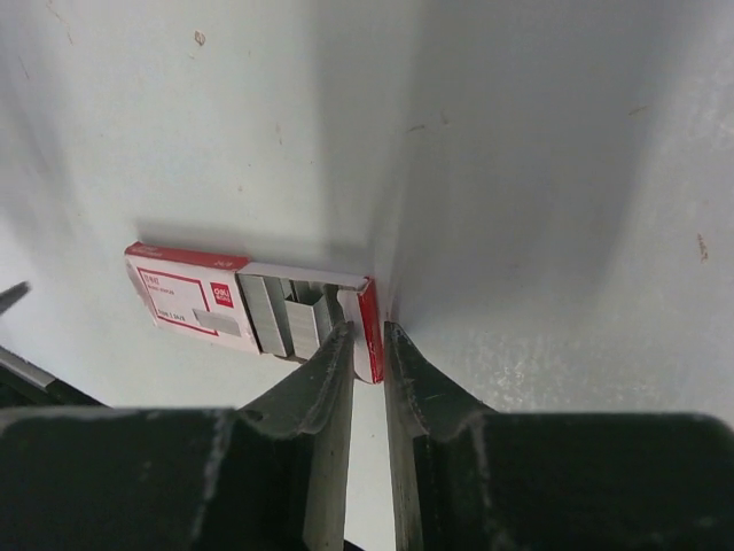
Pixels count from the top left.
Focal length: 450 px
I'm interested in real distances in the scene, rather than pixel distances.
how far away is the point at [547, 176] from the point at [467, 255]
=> 1.2 in
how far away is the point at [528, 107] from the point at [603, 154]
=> 0.8 in
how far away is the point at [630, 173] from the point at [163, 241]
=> 7.1 in
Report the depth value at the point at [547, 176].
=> 4.1 in
